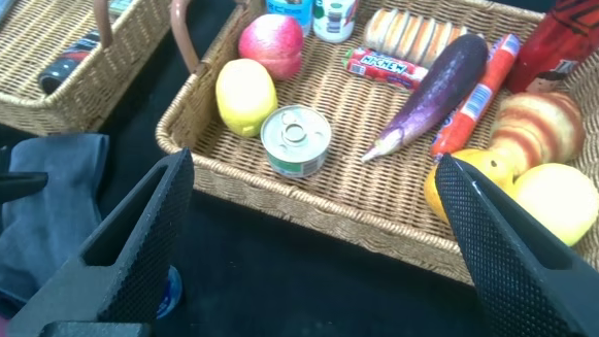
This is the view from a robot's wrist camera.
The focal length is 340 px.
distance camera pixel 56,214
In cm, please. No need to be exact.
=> 29 cm or so.
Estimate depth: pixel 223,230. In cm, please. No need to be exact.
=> Maybe 32 cm.
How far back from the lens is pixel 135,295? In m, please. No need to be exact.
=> It's about 0.08 m away.
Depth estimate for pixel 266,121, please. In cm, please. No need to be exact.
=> The camera is 33 cm from pixel 266,121.
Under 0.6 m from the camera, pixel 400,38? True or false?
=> true
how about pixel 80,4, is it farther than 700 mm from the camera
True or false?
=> false
